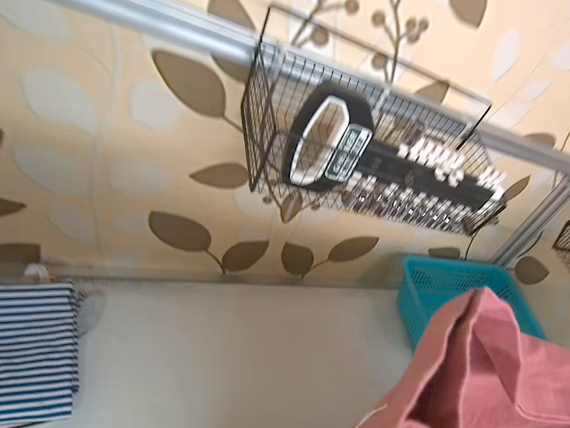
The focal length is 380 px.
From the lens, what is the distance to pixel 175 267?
2.534ft

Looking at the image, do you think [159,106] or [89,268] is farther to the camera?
[89,268]

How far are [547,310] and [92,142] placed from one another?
0.909m

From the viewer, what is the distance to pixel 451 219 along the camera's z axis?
21.05 inches

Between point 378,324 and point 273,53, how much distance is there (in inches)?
20.83

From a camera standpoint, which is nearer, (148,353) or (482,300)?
(482,300)

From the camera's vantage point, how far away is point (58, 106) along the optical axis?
56.3cm

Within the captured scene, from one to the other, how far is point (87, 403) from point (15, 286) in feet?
0.557

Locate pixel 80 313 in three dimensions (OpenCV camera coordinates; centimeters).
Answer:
(-29.5, 14.5, 66.0)

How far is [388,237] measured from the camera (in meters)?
0.802

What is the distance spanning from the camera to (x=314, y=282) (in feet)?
2.783

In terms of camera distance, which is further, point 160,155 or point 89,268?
point 89,268

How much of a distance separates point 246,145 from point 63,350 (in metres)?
0.347

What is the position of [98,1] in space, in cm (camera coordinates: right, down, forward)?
(-18.2, -20.1, 48.7)

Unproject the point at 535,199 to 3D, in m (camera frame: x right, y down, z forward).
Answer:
(0.571, -0.037, 0.777)

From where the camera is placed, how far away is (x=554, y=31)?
546 mm

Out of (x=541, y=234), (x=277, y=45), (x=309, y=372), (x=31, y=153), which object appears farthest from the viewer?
(x=541, y=234)

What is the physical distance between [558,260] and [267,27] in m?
0.746

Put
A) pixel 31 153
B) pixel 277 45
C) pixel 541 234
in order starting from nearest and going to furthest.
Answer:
pixel 277 45 < pixel 31 153 < pixel 541 234

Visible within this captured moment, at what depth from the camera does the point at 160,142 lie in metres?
0.604

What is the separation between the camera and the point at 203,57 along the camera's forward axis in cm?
53.4

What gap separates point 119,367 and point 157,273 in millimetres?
178

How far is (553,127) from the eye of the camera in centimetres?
66.3
